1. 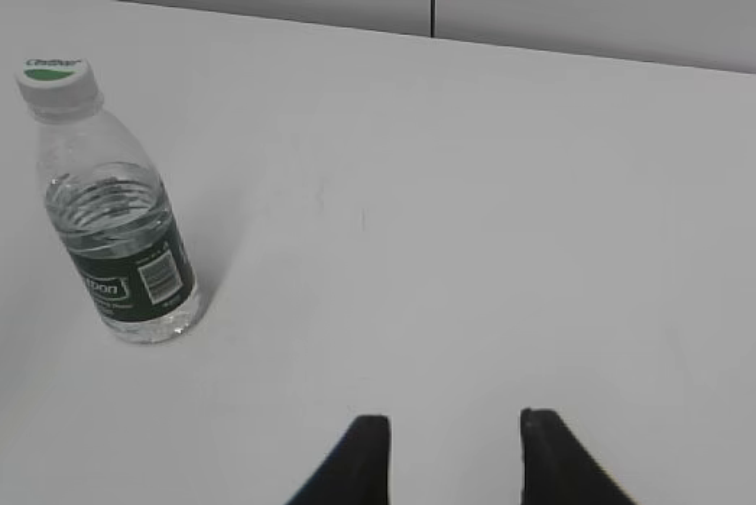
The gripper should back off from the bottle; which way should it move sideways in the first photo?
right
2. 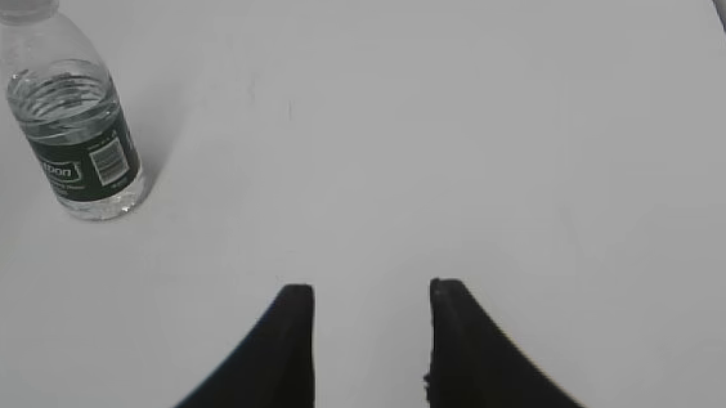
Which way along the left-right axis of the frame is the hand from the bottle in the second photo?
right
